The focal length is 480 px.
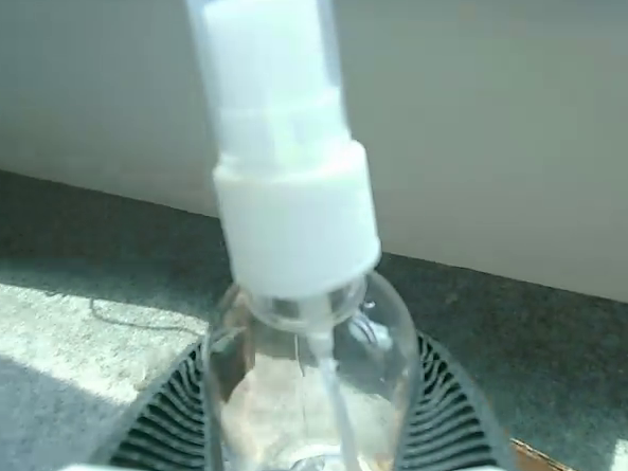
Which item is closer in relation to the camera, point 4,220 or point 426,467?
point 426,467

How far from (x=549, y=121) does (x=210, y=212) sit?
1.013 ft

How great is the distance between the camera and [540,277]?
366 millimetres

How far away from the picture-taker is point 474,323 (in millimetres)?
351

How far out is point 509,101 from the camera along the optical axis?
280 millimetres

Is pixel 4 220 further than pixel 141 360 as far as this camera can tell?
Yes

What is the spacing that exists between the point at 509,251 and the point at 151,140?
31.6cm

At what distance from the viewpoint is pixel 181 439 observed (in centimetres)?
8.8

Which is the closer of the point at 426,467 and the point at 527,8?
the point at 426,467

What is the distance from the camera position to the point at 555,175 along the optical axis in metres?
0.302

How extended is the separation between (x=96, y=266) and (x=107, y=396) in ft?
0.449

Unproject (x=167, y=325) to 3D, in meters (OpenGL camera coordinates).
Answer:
(-0.115, -0.071, -0.381)

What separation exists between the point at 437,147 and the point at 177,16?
7.72 inches

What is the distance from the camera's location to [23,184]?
21.24 inches

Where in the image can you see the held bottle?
[301, 411]

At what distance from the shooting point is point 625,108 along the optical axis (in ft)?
0.845

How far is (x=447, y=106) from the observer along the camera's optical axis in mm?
298

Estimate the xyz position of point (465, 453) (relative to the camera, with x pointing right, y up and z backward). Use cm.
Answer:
(2.6, -3.8, -8.1)
